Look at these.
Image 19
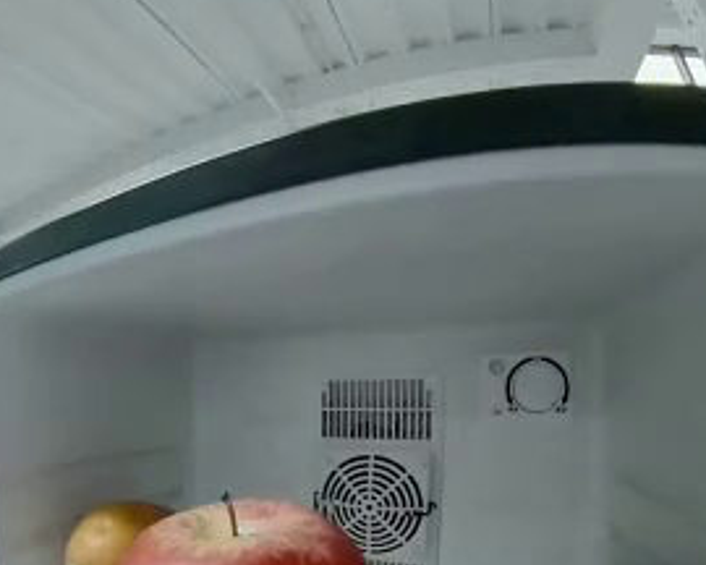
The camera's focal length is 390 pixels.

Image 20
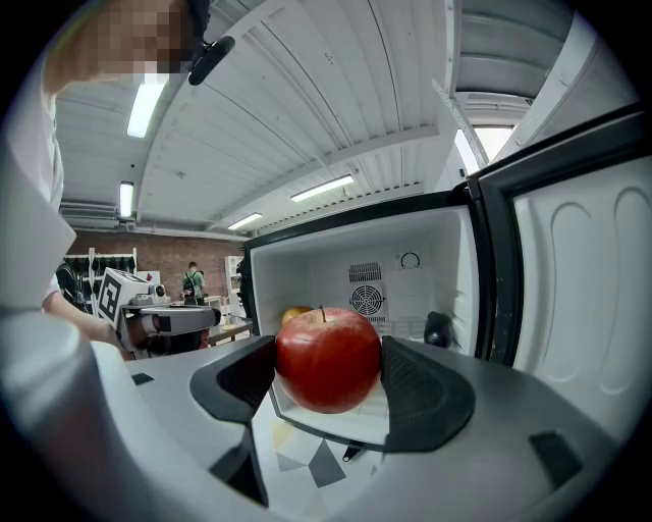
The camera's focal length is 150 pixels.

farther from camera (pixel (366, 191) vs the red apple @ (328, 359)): pixel (366, 191)
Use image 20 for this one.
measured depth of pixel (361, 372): 7 centimetres
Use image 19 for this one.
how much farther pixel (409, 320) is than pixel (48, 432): 11 centimetres
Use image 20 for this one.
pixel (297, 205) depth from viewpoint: 360 centimetres
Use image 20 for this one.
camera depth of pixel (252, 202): 285 centimetres
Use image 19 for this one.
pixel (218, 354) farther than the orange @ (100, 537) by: 19 centimetres
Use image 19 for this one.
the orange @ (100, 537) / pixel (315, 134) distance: 22 centimetres
